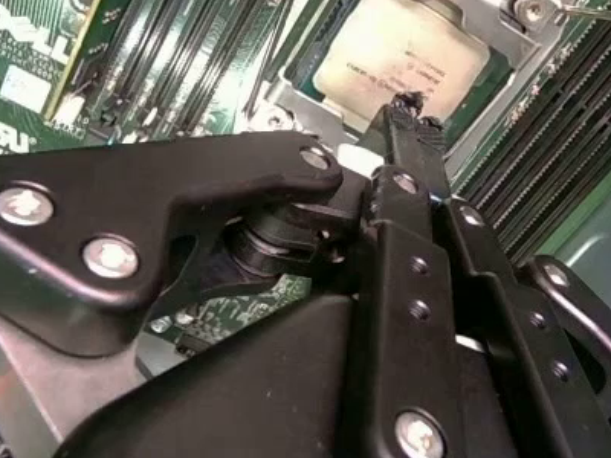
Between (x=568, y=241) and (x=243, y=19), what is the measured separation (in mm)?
137

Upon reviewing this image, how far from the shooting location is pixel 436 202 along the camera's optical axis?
129mm

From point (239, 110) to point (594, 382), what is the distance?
130 mm

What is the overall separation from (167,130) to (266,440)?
149 mm

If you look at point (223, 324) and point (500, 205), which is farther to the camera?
point (223, 324)

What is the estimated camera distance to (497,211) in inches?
8.15

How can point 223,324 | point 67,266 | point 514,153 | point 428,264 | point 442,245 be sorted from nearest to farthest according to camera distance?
point 67,266, point 428,264, point 442,245, point 514,153, point 223,324

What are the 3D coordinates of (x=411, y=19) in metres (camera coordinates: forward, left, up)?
(0.167, -0.030, 0.060)

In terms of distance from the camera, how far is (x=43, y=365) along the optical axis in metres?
0.069

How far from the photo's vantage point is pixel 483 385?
0.087 meters

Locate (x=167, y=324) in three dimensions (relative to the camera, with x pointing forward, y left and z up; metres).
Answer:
(0.244, 0.053, -0.037)

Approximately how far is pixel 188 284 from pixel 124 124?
99mm

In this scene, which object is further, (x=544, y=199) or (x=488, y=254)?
(x=544, y=199)

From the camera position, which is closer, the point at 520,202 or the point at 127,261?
the point at 127,261

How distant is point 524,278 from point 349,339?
0.173 feet

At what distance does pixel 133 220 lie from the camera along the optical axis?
7.9cm

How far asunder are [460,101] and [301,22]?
0.181 feet

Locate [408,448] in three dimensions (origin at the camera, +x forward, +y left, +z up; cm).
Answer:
(6.3, -1.1, -2.2)

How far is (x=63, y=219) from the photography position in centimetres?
7.4

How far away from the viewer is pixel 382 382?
0.227 ft

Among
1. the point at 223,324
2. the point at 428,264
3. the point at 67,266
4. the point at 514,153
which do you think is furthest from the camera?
the point at 223,324

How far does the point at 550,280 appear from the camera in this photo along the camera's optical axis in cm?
11.6

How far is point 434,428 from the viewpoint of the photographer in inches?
2.63
